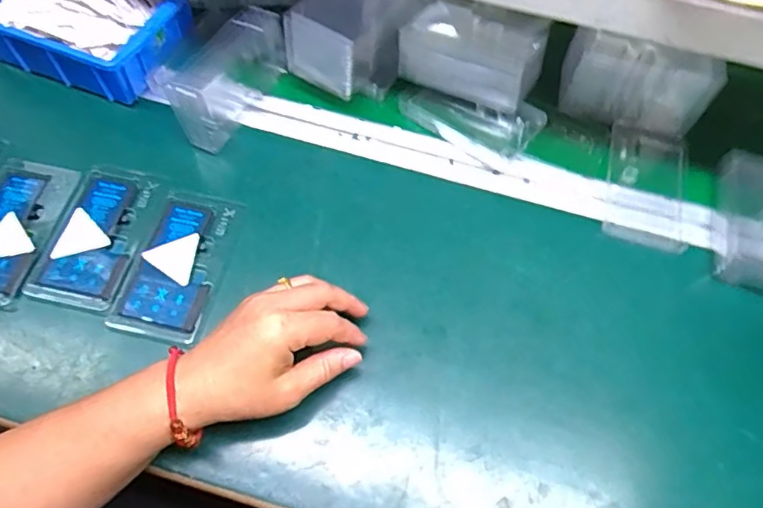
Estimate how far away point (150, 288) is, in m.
0.48
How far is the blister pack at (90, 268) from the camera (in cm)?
48.5
